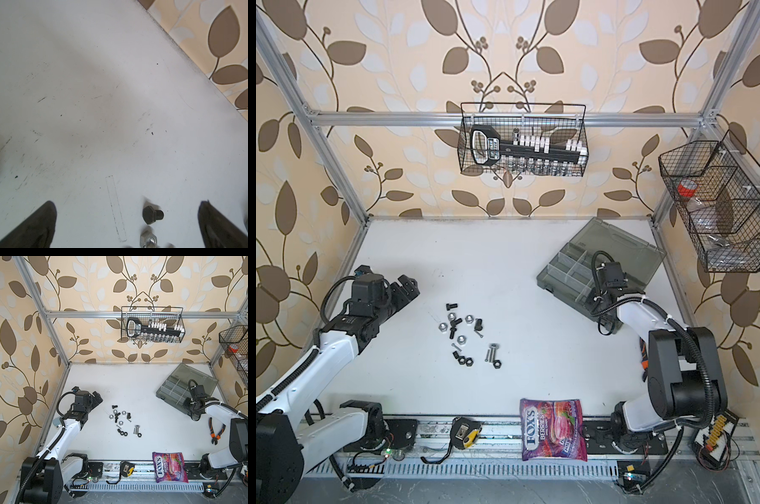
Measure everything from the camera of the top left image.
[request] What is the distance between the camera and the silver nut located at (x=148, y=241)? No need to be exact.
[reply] 22 centimeters
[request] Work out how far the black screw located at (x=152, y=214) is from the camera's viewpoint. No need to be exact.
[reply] 22 centimeters
